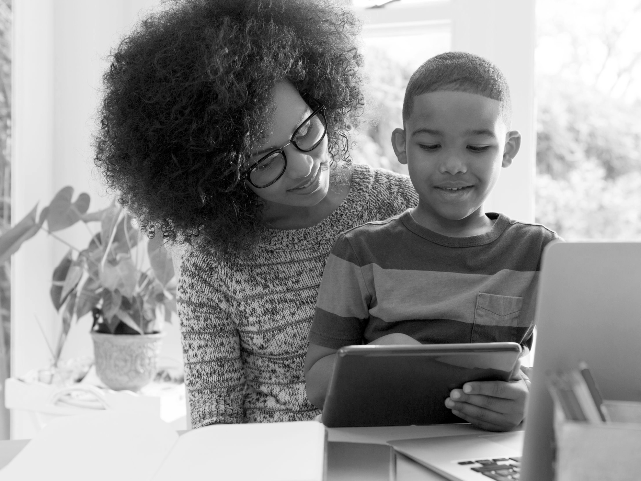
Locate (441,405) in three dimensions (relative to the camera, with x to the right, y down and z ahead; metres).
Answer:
(0.14, 0.19, 0.78)

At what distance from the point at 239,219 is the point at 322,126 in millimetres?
222

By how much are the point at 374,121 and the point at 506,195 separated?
28.1 inches

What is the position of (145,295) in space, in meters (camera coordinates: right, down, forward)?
(-0.49, 0.16, 1.88)

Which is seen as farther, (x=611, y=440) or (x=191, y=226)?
(x=191, y=226)

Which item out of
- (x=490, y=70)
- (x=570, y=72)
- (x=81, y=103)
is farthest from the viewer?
(x=570, y=72)

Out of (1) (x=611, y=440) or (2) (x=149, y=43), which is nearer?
(1) (x=611, y=440)

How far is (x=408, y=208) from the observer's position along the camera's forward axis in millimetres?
1308

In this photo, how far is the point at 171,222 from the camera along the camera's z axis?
123 cm

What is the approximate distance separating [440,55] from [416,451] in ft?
2.12

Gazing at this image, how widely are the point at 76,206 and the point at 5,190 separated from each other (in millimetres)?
448

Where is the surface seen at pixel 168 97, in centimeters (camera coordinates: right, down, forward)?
(-24, -22, 105)

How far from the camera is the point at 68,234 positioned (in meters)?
2.27

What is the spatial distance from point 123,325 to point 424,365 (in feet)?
4.62

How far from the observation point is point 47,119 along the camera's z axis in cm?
224

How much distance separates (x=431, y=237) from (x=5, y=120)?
176cm

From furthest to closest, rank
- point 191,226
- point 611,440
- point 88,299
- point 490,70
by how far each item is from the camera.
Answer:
point 88,299
point 191,226
point 490,70
point 611,440

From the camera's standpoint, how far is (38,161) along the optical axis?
7.28 ft

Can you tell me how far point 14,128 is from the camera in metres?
2.21

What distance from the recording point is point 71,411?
6.20 feet

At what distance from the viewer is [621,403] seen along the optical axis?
48 cm

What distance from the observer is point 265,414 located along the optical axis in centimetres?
126

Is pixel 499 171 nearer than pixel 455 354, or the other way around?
pixel 455 354
